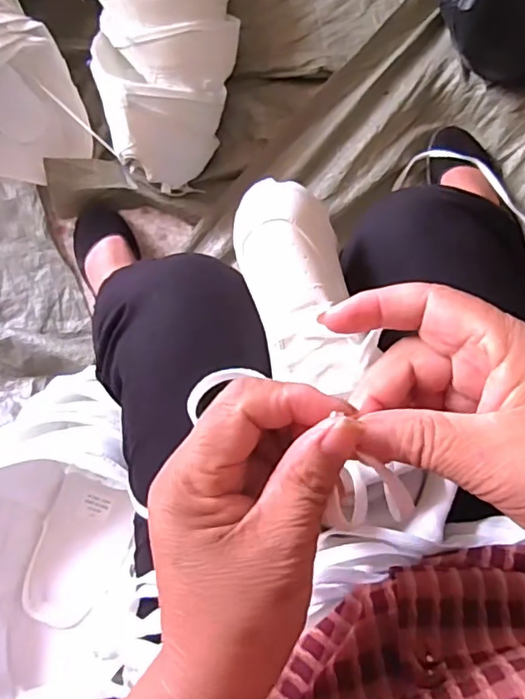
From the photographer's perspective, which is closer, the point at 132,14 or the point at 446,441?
the point at 446,441

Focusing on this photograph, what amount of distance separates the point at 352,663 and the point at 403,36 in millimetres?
861

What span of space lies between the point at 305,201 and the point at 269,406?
17.1 centimetres

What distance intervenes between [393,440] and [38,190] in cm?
80.2

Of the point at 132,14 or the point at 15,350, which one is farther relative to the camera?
the point at 15,350

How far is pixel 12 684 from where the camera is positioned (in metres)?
0.463

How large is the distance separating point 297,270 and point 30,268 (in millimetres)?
658

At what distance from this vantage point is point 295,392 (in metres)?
0.226

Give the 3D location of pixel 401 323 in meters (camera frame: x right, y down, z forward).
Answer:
(0.060, -0.012, 0.238)

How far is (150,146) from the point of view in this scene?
2.488 feet

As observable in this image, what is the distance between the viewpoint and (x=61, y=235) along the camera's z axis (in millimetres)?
866

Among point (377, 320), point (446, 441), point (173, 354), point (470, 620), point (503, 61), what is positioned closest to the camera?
point (446, 441)

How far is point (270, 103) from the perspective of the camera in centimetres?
84.0

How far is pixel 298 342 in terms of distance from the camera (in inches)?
12.66

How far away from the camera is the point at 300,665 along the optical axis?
29.4cm

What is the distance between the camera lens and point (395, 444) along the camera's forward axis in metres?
0.221

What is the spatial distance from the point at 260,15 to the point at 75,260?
469mm

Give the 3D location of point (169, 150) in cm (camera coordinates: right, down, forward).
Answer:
(-12.8, -27.8, 77.5)

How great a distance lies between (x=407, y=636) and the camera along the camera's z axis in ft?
0.881

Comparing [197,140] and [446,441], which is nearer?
[446,441]

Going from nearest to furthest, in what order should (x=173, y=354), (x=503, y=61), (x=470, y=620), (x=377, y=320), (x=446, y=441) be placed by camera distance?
(x=446, y=441) < (x=377, y=320) < (x=470, y=620) < (x=173, y=354) < (x=503, y=61)

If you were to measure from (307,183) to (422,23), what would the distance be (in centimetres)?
30.7

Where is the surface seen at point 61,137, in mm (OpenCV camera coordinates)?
(-297, -320, 841)
